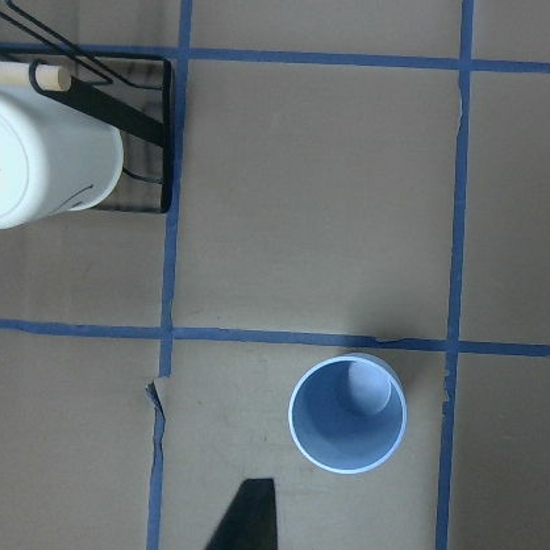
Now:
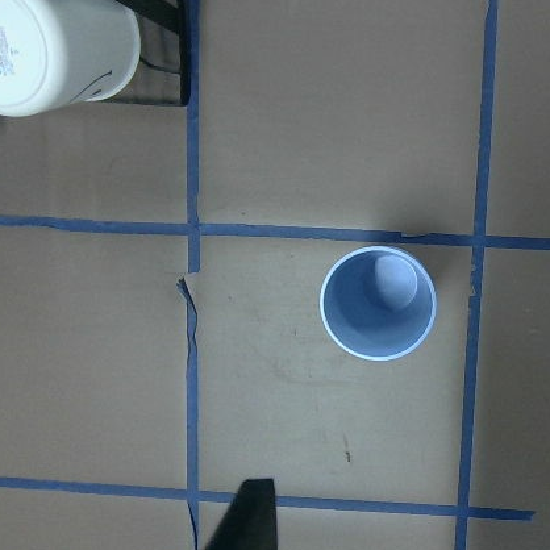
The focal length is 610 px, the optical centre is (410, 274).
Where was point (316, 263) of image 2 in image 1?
[289, 368]
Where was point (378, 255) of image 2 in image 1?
[351, 362]
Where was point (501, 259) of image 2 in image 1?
[474, 365]
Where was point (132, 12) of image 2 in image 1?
[116, 130]
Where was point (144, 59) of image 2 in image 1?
[127, 171]
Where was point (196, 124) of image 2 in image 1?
[175, 231]
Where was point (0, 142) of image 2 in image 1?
out of view
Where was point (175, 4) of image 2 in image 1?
[161, 120]
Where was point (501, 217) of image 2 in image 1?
[474, 323]
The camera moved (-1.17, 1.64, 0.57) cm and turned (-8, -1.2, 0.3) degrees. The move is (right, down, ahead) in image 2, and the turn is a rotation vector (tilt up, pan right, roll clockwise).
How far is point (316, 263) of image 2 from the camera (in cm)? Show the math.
Same point in image 1: (289, 368)
Lens distortion: small
Corrected for the turn = (289, 368) rotated by (8, 1.2, -0.3) degrees = (304, 282)
Parallax in y = 282 - 263 = 19 px
Pixels from centre = 282 - 274 = 8 px
Depth = (focal length · move down - pixels from centre · move ahead) / parallax = (610 · 1.64 - 8 · 0.57) / 19 = (1000.4 - 4.56) / 19 = 995.84 / 19 = 52.4 cm
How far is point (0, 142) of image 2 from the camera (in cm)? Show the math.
Same point in image 1: out of view, so can't triangulate
Estimated depth ≈ 51.4 cm
